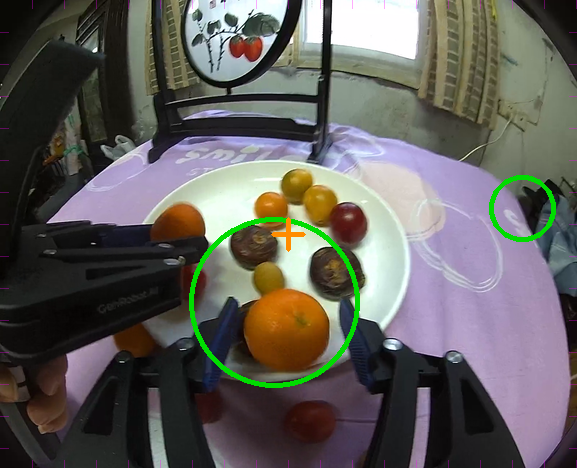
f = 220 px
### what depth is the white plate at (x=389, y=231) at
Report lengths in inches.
7.8

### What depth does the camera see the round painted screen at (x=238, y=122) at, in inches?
14.2

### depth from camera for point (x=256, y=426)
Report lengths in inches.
4.3

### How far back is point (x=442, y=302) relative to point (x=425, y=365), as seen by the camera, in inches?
4.0

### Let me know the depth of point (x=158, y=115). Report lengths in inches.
14.1

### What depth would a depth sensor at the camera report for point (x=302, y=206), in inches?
9.9

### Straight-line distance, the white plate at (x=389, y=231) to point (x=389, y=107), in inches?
33.0

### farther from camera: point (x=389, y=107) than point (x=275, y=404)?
yes

